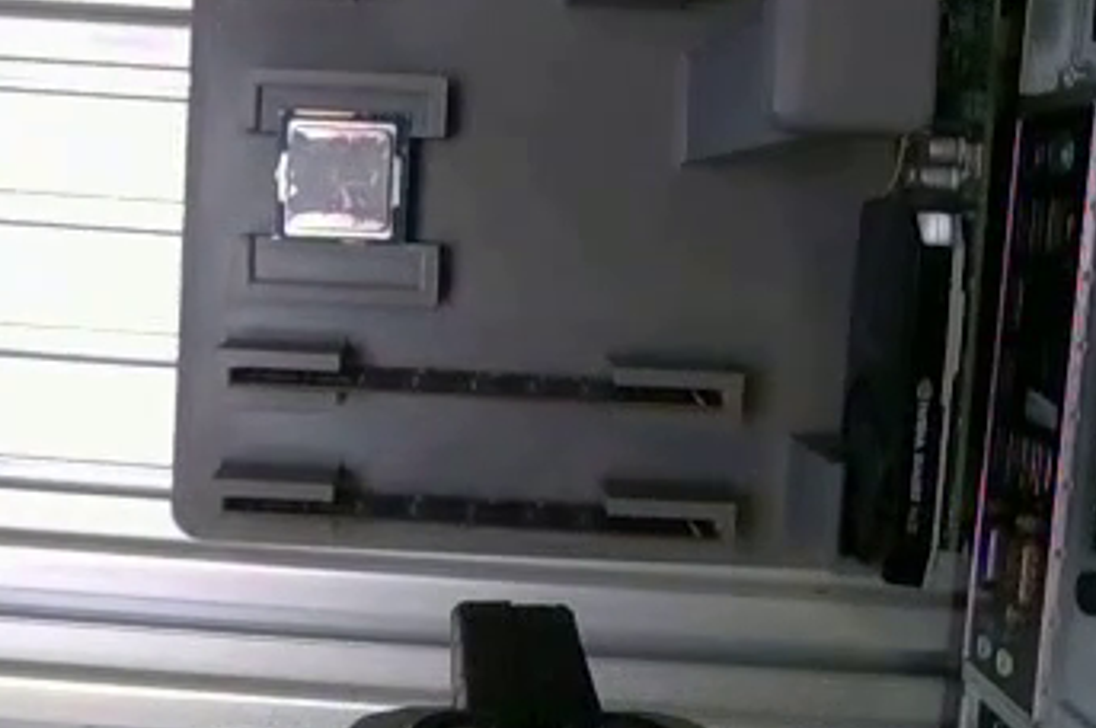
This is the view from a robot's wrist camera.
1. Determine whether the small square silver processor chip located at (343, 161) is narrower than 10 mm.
No
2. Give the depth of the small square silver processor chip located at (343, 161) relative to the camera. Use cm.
35.0 cm
